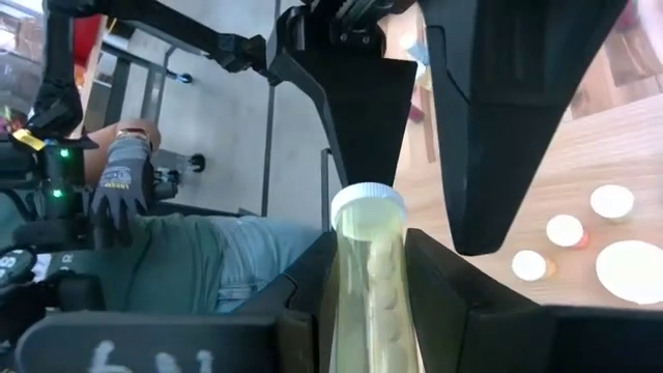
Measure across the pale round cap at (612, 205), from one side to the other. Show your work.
Actual size: about 2.7 cm
Edge pixels: (612, 184), (612, 218)
Size in pixels = 218 - 184 = 34 px
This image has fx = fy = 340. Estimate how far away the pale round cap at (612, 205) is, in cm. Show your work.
Distance from the camera = focal length * actual size / size in pixels = 340 * 2.7 / 34 = 27.0 cm
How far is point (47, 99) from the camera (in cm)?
54.0
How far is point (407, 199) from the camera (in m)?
0.474
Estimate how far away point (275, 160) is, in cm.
215.2
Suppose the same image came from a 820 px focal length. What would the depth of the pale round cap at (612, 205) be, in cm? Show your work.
Distance from the camera = focal length * actual size / size in pixels = 820 * 2.7 / 34 = 65.1 cm
